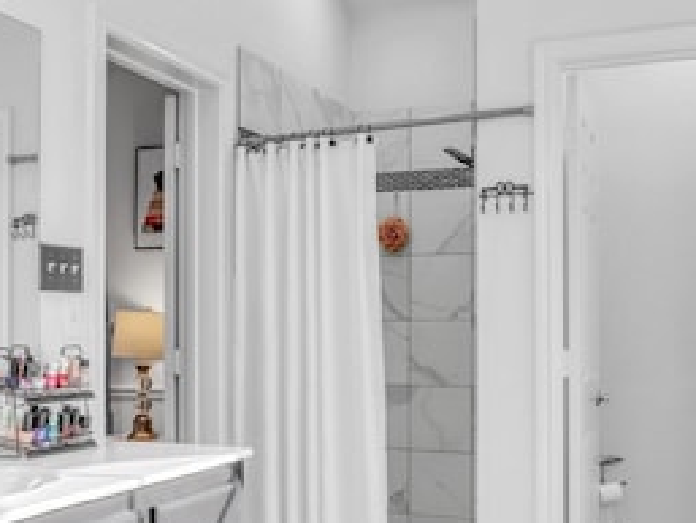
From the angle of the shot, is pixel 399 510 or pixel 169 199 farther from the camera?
pixel 399 510

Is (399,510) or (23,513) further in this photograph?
(399,510)

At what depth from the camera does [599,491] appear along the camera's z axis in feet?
11.4

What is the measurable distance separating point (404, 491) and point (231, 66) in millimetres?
2072

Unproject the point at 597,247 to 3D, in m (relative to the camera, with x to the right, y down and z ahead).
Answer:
(1.04, -0.05, 3.56)

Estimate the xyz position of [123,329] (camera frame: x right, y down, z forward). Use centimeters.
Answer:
(-89, 28, 358)

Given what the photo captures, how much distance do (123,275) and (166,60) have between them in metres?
1.35

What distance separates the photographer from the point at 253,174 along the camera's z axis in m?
3.24

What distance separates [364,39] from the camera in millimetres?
4474

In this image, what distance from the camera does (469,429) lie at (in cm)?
395

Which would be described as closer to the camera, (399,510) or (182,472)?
(182,472)

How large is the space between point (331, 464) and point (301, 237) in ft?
2.66

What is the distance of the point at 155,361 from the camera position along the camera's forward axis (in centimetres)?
364

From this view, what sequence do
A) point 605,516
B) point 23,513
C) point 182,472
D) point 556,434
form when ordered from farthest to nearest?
point 605,516 → point 556,434 → point 182,472 → point 23,513

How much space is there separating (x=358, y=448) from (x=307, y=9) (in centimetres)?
201

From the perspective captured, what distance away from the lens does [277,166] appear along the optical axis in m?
3.21

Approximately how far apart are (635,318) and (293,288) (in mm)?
1612

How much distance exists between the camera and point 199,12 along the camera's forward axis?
124 inches

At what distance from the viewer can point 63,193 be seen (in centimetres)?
248

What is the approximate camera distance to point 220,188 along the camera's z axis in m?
3.22

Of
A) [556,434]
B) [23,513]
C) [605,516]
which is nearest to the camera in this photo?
[23,513]

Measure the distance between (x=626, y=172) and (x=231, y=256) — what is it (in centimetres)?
180

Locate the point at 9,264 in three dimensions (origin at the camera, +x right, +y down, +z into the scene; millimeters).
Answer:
(-858, 13, 2312)
